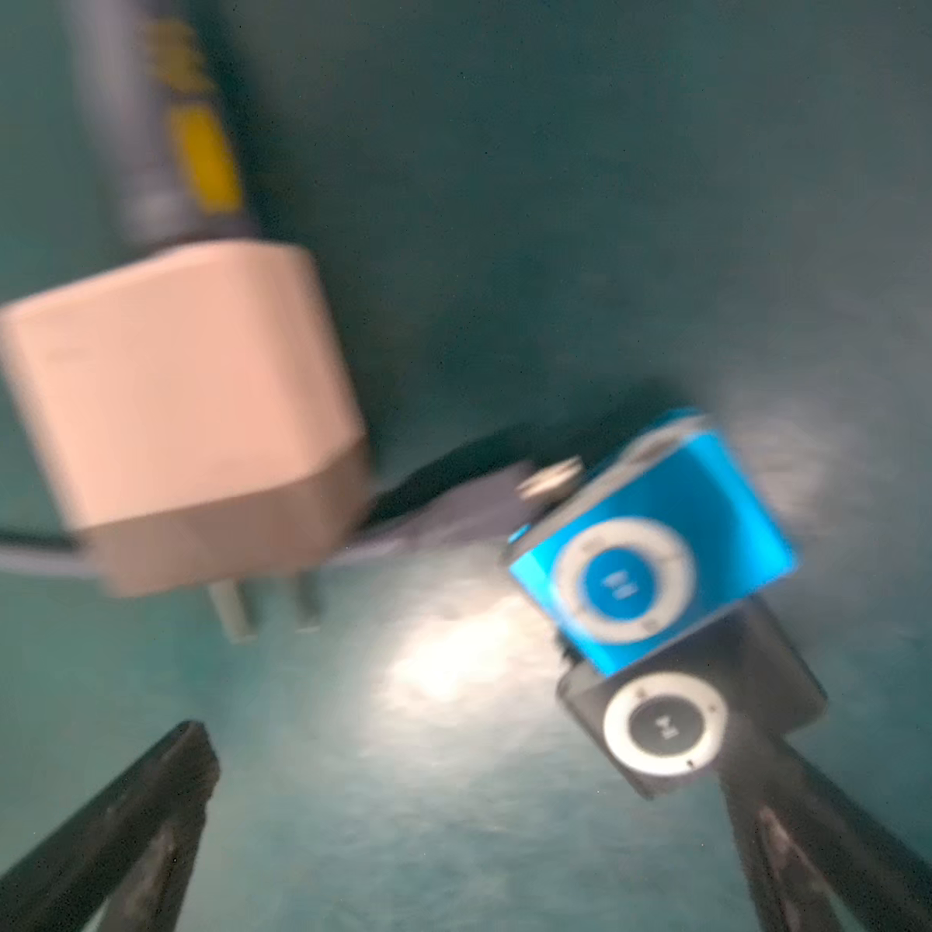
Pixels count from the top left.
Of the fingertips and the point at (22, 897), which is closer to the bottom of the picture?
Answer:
the point at (22, 897)
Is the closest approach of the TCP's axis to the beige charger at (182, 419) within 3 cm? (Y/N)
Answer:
N
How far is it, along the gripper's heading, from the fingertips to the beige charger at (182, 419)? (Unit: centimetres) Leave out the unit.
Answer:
0.8
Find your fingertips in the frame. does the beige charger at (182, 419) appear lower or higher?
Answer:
higher
